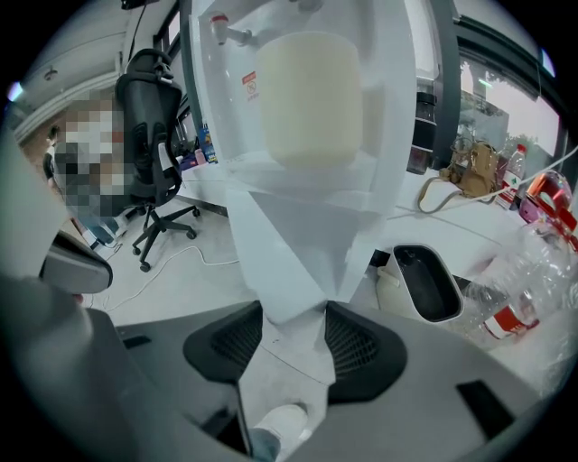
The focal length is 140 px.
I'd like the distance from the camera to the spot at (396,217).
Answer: 37.3cm.
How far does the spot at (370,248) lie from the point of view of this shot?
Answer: Around 20.7cm.
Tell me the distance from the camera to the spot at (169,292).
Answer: Approximately 52.3cm.
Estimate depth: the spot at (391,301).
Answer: The camera is 31.9cm from the spot at (391,301).
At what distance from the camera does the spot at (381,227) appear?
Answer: I'd say 17.6cm.
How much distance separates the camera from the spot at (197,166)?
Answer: 103.1cm.
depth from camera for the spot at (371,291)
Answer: The depth is 44.7cm.
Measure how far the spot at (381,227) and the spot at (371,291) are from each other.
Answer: Roughly 39.3cm.
